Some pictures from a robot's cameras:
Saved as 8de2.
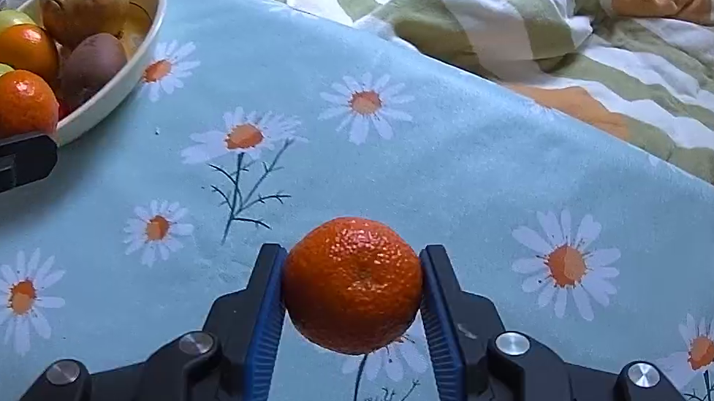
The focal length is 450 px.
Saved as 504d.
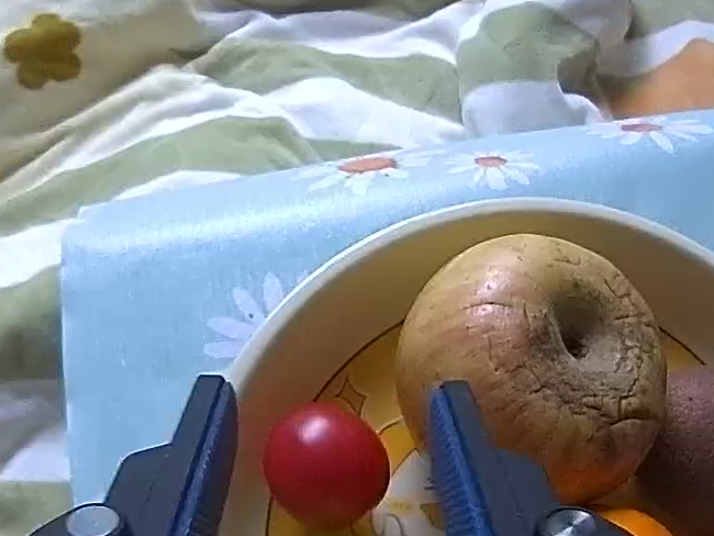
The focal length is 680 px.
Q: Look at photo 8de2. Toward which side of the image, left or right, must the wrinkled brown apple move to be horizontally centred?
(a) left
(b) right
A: b
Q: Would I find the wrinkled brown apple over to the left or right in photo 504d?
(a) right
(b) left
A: a
